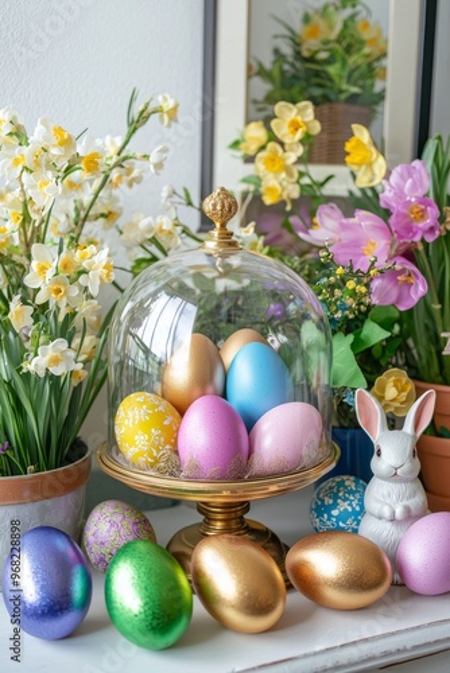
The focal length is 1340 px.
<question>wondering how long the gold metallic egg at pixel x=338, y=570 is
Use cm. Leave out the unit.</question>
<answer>6.0</answer>
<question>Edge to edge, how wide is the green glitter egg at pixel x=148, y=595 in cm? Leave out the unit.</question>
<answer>4.5</answer>
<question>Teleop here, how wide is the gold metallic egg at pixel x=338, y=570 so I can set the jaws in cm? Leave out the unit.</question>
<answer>4.2</answer>
